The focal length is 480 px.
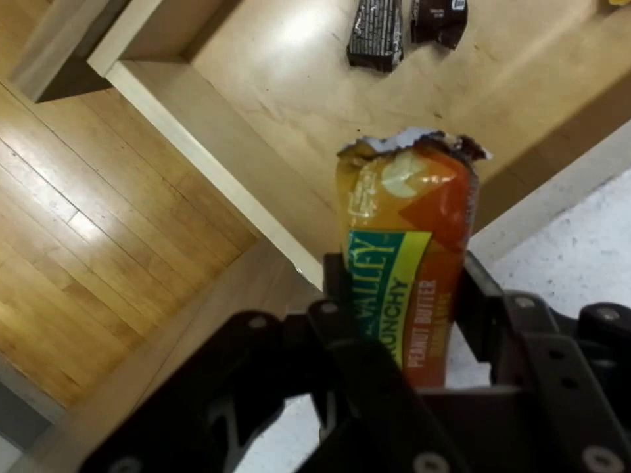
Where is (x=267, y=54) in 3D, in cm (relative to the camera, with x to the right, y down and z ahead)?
(-3.3, -12.7, 33.1)

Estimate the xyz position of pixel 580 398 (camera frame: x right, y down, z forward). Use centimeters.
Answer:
(4.5, 2.7, 8.2)

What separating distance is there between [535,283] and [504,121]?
0.160m

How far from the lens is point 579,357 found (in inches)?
3.71

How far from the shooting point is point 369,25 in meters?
0.297

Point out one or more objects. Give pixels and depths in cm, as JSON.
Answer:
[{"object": "orange-wrapped snack bar", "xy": [405, 263], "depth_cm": 14.3}]

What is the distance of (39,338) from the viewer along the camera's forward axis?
1.395m

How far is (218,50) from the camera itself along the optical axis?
0.335m

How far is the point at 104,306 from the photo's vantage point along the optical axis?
131.8 centimetres

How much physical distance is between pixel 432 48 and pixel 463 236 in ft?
0.710

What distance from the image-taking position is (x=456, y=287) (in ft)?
0.492

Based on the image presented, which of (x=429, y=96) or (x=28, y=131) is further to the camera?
(x=28, y=131)

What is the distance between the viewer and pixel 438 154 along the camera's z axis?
0.134 m

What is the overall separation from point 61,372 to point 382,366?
159.3 cm

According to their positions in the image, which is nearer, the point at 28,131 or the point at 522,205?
the point at 522,205

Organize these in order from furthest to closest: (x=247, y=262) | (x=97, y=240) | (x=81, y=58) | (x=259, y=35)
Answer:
(x=97, y=240)
(x=247, y=262)
(x=259, y=35)
(x=81, y=58)

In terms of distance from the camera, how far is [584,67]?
0.309 meters

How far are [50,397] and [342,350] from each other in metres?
1.675
